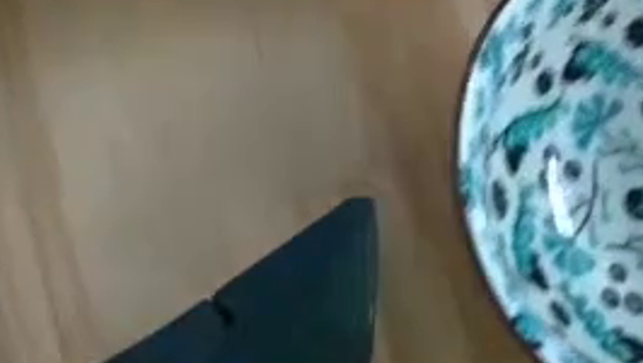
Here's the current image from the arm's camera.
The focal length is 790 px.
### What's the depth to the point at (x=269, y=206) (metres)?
0.187 metres

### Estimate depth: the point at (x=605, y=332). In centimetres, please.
17.1 centimetres

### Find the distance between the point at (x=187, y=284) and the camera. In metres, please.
0.183 metres

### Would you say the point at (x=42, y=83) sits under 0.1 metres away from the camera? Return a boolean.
false

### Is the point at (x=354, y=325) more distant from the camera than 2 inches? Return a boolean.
true

